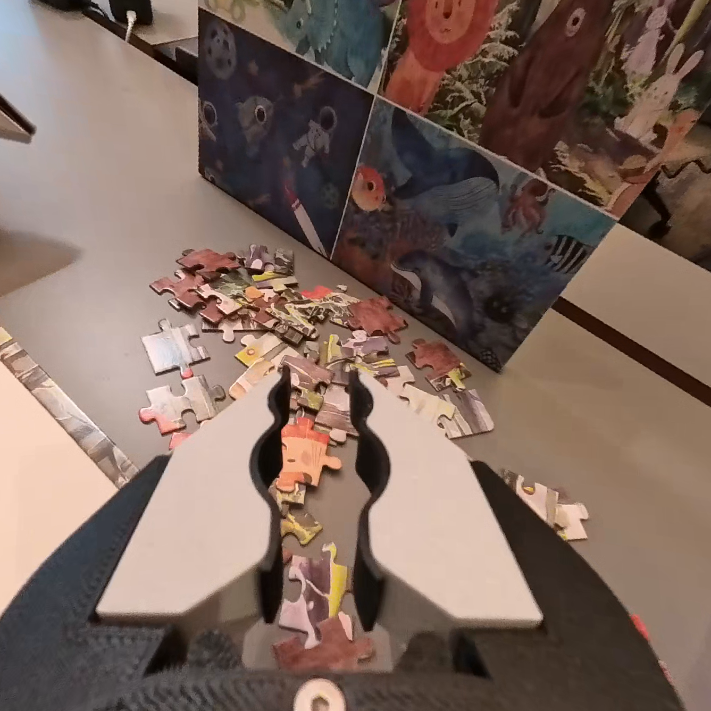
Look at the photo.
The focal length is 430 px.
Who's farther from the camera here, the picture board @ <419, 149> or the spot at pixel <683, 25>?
The picture board @ <419, 149> is the farther one.
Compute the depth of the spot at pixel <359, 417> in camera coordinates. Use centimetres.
Looks like 12.6 cm.
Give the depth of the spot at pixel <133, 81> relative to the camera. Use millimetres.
About 476 mm.
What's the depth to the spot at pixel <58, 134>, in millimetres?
It's 387 mm away.
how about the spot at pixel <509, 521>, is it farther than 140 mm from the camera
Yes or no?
no
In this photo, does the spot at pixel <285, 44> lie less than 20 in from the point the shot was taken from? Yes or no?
yes
